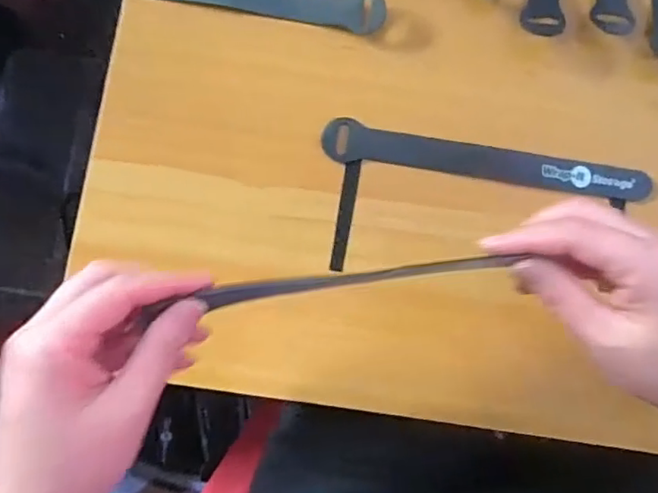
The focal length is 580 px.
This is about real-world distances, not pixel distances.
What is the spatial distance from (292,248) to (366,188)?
0.186 ft

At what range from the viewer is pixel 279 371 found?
0.341m

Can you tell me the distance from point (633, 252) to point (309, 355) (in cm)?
18.6

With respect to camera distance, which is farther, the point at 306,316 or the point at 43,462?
the point at 306,316

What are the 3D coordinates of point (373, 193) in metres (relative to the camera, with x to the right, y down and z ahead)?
(0.028, -0.033, 0.349)

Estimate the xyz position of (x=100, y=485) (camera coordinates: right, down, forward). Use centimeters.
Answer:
(-9.2, 9.7, 26.3)

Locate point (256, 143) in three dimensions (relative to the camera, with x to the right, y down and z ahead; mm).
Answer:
(-42, -63, 354)

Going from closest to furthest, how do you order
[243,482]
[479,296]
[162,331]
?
[162,331], [479,296], [243,482]

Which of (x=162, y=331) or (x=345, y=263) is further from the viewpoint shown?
(x=345, y=263)

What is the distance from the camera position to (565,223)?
0.246 m

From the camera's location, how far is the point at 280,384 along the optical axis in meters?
0.341

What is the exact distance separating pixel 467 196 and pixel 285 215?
11.0cm

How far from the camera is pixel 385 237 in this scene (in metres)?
0.348

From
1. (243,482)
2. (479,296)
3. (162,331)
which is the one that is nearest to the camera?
(162,331)

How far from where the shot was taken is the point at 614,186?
1.091 feet

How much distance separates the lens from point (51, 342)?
0.249 meters

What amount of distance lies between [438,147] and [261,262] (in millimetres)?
126

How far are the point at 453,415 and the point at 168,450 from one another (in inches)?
20.61

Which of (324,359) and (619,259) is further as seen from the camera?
(324,359)

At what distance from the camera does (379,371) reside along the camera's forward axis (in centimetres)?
34.5

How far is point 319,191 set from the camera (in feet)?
1.146

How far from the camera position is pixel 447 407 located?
342mm

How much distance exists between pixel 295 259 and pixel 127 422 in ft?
0.404
